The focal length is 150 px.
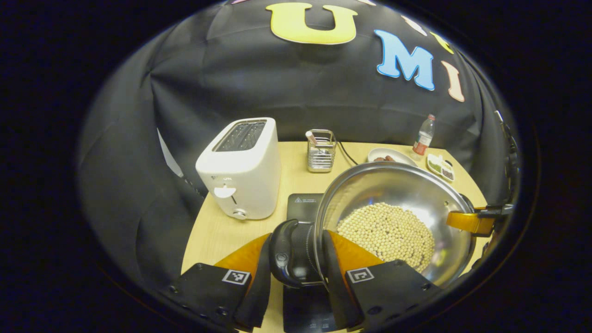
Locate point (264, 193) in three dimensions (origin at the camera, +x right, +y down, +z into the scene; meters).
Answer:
(-0.057, 0.054, 0.270)

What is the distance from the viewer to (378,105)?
0.482 meters

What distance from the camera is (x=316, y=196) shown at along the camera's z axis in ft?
1.005

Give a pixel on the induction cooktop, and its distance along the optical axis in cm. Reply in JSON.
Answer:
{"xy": [302, 206], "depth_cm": 29.2}

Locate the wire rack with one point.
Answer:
(321, 150)

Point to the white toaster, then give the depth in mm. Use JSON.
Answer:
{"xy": [240, 169], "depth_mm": 212}

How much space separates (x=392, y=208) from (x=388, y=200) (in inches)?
0.85

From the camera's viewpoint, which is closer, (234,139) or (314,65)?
(234,139)

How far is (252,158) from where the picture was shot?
0.734ft

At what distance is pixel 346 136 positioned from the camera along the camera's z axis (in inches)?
23.06

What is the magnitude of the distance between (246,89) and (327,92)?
28.7 centimetres

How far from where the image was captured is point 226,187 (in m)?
0.225

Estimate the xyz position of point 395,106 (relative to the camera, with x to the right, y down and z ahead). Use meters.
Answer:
(0.433, -0.304, 0.474)

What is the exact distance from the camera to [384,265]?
0.062 m

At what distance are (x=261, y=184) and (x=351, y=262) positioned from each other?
20.2 centimetres

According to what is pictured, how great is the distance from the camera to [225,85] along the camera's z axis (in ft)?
1.304

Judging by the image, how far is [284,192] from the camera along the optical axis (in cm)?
38.6

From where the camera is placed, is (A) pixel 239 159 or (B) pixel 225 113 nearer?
(A) pixel 239 159

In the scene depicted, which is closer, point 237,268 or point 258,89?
point 237,268

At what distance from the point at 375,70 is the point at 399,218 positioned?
564 millimetres

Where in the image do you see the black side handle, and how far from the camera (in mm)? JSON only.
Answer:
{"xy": [282, 252], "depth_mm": 99}
